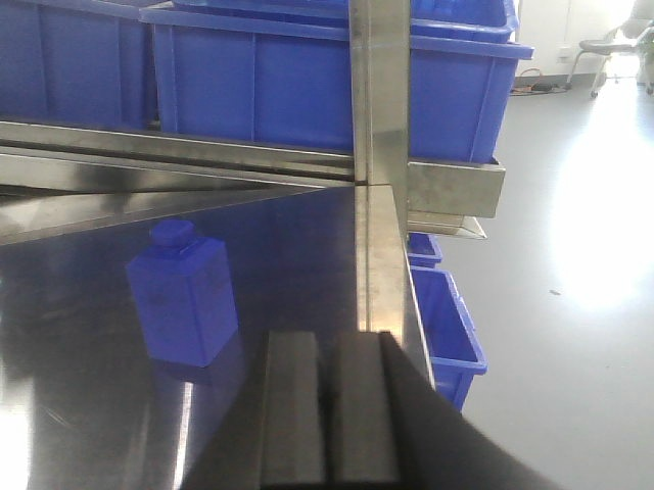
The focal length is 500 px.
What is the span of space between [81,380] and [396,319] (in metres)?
0.206

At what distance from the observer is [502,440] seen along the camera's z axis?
115.2 centimetres

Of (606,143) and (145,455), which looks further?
(606,143)

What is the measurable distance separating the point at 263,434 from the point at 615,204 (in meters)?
2.426

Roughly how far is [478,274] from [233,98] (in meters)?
1.313

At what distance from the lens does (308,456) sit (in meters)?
0.077

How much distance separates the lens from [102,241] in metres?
0.496

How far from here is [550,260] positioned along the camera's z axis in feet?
5.880

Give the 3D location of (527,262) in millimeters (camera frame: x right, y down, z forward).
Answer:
(709, 116, 1786)

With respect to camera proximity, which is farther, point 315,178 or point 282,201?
point 315,178

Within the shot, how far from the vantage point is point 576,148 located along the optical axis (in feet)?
9.290

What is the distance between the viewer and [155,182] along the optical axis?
619 millimetres

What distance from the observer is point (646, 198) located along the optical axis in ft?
7.223

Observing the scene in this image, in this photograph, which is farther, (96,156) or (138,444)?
(96,156)

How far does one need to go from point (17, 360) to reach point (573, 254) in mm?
1843

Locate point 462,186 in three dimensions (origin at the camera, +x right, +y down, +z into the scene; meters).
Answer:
(0.169, -0.055, 0.629)

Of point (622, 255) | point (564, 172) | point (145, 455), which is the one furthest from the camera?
point (564, 172)

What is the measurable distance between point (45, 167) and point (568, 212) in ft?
6.641

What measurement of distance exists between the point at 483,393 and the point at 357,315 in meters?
1.020

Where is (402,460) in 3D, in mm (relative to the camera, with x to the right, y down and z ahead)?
(11, 35, 78)

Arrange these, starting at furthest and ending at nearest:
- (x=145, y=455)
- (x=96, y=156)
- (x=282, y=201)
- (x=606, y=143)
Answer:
(x=606, y=143), (x=96, y=156), (x=282, y=201), (x=145, y=455)

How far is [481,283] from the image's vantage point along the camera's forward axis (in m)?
1.684

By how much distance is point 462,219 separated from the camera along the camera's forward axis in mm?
670
